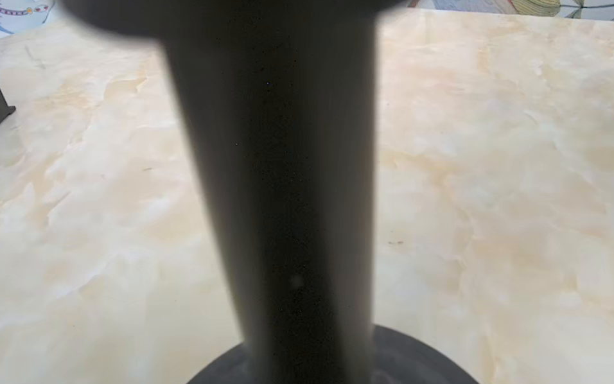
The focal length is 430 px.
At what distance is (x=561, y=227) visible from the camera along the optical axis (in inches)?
7.90

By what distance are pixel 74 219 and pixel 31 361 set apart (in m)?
0.077

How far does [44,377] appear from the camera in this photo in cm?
15.8

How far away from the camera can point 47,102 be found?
1.087 ft

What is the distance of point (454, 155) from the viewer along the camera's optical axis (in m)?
0.253

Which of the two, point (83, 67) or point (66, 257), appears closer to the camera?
point (66, 257)

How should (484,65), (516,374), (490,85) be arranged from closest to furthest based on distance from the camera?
(516,374) < (490,85) < (484,65)

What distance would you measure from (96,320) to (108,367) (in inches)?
0.90

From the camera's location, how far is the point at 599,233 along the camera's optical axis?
19.6cm

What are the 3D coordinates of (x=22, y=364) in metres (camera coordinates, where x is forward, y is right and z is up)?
(0.163, -0.100, -0.056)

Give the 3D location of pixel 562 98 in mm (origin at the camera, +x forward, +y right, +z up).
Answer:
(304, 188, 65)

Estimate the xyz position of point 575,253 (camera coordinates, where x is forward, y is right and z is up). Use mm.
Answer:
(188, 119, -25)

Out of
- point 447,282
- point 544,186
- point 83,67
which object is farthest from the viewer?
point 83,67

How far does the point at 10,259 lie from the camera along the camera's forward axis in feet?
0.667

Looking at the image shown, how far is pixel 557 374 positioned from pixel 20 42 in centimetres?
52.1

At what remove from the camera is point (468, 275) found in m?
0.182

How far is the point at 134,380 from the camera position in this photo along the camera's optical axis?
155mm

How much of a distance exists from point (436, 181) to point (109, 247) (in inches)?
6.55

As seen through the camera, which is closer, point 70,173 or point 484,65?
point 70,173

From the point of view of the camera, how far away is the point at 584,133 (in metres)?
0.265

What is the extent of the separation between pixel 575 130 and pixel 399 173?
0.128m

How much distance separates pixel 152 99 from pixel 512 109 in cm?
26.2

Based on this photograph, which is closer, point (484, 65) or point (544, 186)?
point (544, 186)
